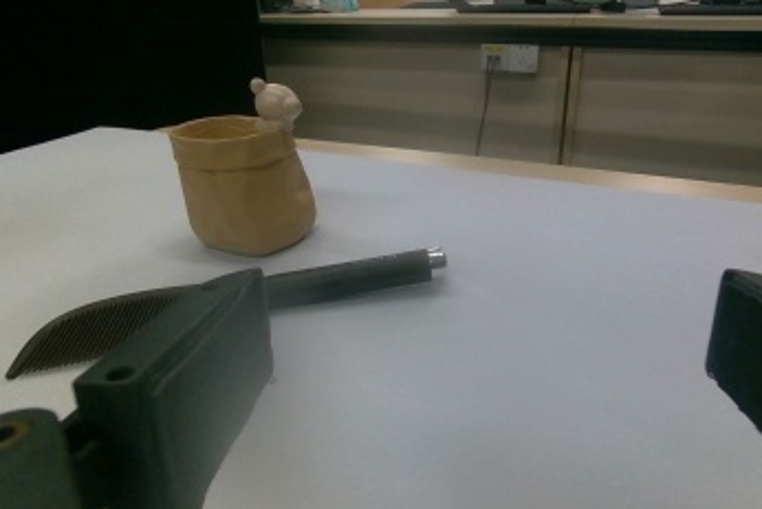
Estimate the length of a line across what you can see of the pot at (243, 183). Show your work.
Real size ≈ 7.7 cm
Opposite edges: (181, 187), (298, 158)
Size in pixels = √((298 − 181)² + (187 − 158)²) = 121 px
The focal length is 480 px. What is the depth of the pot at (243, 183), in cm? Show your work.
Depth = focal length × real size ÷ size in pixels = 480 × 7.7 ÷ 121 = 30.5 cm
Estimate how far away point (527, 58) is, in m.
1.384
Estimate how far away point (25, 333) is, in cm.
24.9
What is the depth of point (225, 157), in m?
0.284
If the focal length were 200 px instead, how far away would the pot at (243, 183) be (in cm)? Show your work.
Depth = focal length × real size ÷ size in pixels = 200 × 7.7 ÷ 121 = 12.7 cm
